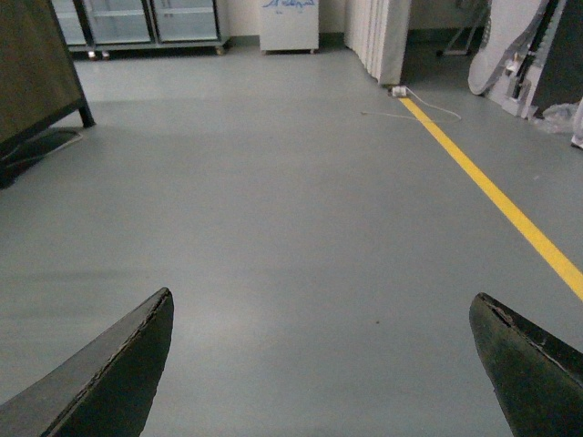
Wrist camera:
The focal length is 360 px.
**What's the distance to pixel (152,301) from the camera position, in cm?**
8.8 cm

**Which object has the greater depth, pixel (516,391) or pixel (26,415)?**
pixel (516,391)

**Between pixel (169,293) and pixel (117,391), which is at greater depth?**
pixel (169,293)

**How far away does pixel (526,395) sit from the point where this was shot, in cm?**
7.8 cm

